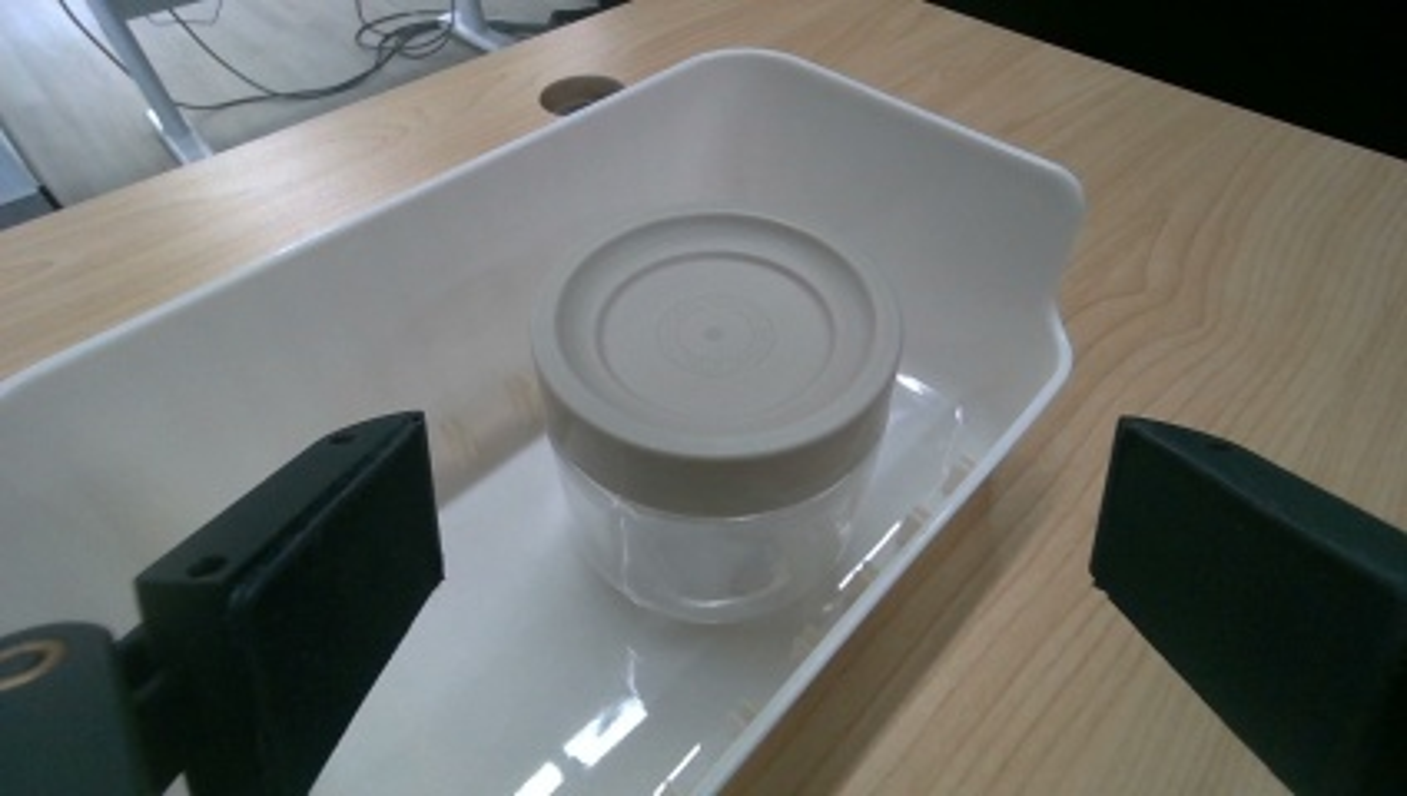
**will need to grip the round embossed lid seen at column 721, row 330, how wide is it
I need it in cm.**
Roughly 7.2 centimeters.

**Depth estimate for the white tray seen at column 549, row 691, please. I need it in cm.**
Roughly 19.2 centimeters.

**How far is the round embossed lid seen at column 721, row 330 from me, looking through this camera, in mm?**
Roughly 159 millimeters.

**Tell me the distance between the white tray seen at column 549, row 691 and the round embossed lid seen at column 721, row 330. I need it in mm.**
Roughly 109 millimeters.

